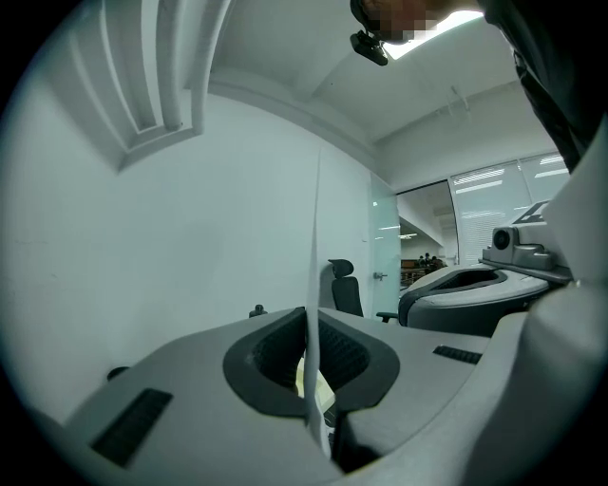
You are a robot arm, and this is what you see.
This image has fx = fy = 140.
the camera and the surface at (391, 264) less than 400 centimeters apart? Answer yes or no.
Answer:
yes
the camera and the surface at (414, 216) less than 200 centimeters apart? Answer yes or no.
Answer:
no
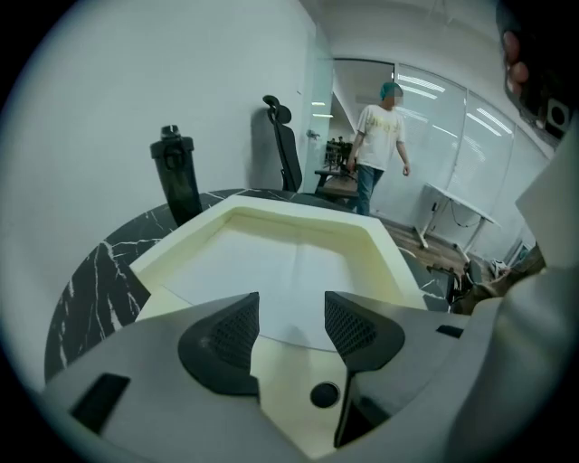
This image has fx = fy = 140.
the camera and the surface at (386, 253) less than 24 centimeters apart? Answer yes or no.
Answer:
yes
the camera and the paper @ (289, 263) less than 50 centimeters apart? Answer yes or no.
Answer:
yes
